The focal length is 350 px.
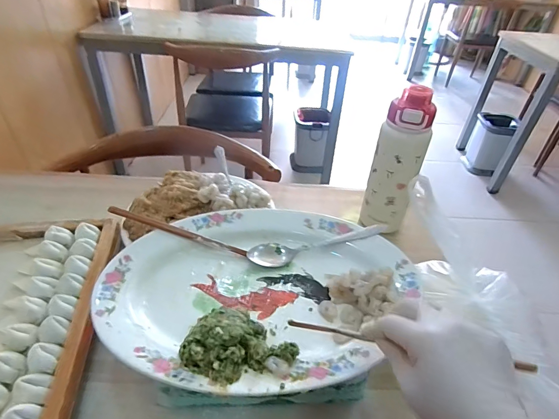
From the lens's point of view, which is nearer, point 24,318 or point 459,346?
point 459,346

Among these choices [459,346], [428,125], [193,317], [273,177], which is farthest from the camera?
[273,177]

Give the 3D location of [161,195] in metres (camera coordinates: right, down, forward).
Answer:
(-0.180, -0.020, 0.546)

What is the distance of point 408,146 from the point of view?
0.508 m

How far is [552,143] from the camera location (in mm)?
2165

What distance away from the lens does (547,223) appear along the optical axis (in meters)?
1.833

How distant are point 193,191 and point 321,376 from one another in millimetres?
341

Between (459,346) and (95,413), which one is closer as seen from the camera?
(459,346)

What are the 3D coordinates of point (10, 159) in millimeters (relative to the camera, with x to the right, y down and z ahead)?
(-913, -169, 1225)

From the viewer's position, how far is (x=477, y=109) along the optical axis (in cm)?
224.7

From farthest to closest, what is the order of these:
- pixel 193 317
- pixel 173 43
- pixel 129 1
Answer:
pixel 129 1 → pixel 173 43 → pixel 193 317

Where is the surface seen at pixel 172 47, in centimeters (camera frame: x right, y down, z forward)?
(-47.3, -71.4, 159.6)

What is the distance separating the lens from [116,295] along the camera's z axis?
376 millimetres

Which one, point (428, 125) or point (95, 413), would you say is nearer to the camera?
point (95, 413)

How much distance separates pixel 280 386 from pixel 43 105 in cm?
152.8

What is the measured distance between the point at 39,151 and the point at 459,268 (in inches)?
57.52

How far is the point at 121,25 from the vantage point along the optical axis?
1839 millimetres

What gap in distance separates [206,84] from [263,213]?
204.6 cm

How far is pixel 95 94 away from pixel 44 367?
1.732m

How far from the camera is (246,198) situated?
590 mm

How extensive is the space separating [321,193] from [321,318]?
1.385ft

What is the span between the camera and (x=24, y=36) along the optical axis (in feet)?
4.331

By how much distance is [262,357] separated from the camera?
31.5 centimetres
